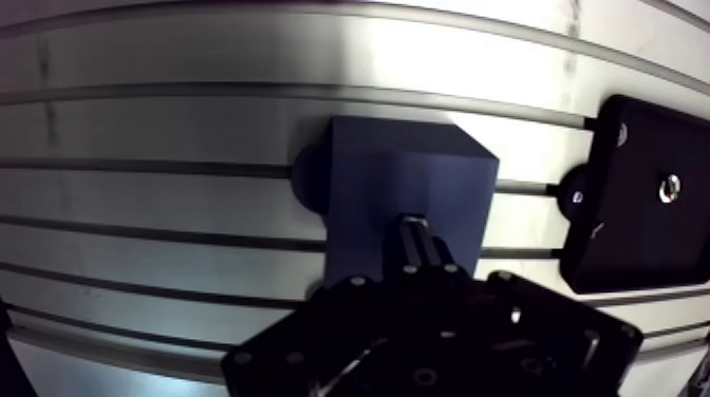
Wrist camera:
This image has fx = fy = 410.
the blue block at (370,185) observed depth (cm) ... 17.3
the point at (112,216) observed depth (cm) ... 25.6
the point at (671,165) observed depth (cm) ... 24.1
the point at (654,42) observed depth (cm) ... 20.6
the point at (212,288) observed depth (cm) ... 27.9
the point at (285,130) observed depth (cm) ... 23.4
